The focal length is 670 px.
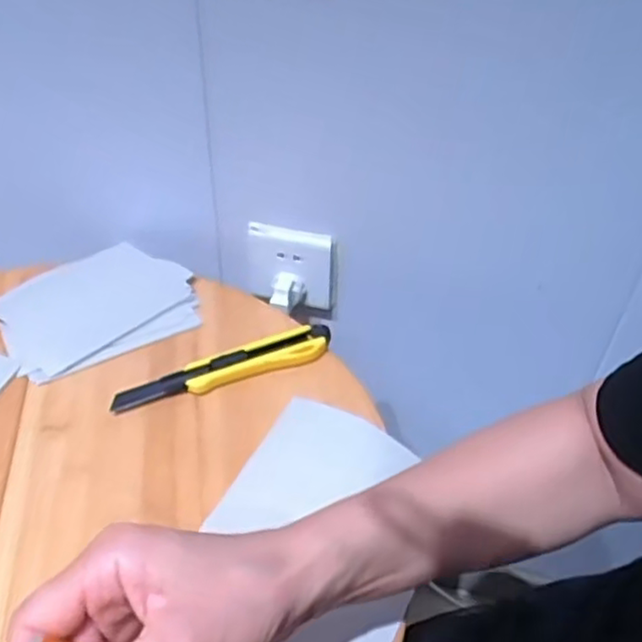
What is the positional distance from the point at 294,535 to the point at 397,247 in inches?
16.10

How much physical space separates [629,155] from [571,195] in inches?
2.16

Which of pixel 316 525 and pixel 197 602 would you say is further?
pixel 316 525

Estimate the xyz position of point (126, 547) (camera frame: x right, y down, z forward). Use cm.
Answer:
(-8.2, 9.6, 28.5)

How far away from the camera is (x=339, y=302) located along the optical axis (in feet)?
2.339

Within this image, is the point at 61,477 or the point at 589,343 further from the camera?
the point at 589,343

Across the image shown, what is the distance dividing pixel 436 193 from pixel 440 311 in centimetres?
13.5

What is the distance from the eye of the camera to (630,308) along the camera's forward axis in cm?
62.2

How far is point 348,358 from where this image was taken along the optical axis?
74.8 centimetres

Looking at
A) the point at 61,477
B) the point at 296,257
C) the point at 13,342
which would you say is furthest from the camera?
the point at 296,257

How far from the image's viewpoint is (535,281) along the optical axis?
63.1 centimetres

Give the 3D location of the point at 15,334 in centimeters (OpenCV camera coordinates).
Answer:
(-27.3, 1.2, 60.1)

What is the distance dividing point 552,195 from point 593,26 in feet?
0.453

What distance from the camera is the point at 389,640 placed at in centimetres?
42.2

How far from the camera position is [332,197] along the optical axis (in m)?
0.640

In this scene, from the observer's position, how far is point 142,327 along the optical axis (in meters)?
0.628

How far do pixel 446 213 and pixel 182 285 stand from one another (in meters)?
0.264

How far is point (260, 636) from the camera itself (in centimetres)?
28.2

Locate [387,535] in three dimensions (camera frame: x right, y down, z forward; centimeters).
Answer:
(3.2, 10.3, 32.5)

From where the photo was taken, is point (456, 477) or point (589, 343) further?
point (589, 343)

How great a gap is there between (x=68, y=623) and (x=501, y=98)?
18.37 inches

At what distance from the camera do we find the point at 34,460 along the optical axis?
517 millimetres

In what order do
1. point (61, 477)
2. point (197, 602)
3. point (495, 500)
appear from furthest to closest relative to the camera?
point (61, 477) > point (495, 500) > point (197, 602)
